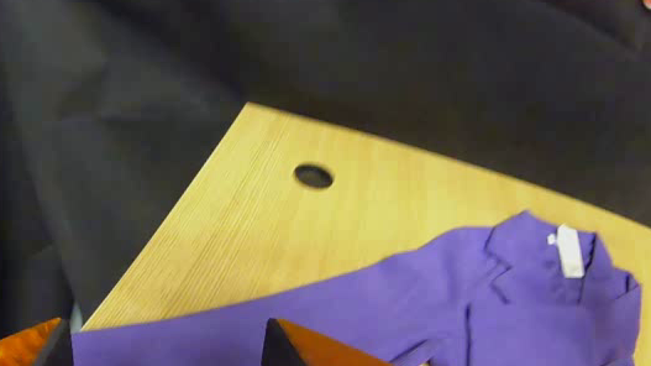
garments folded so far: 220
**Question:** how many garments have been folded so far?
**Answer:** 220 garments

**Question:** How far is the pale wooden bench seen at column 235, row 250 from me, looking through this camera (centimetres)?
**Answer:** Somewhere near 41.5 centimetres.

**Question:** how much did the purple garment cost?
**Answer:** i can't tell what it cost from a photo.

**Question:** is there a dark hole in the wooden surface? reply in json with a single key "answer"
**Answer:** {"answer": "yes"}

**Question:** From the pale wooden bench seen at column 235, row 250, how far is point column 255, row 207 (centimetres)?
**Answer:** I'd say 8.0 centimetres.

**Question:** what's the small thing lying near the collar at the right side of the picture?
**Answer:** a white tag

**Question:** Find the distance between point column 30, row 189 and the camera. In centimetres, please.
**Answer:** Somewhere near 57.7 centimetres.

**Question:** In the actual world, point column 232, row 339 is how far from point column 481, row 46 (centimetres)?
**Answer:** About 50.1 centimetres, straight-line.

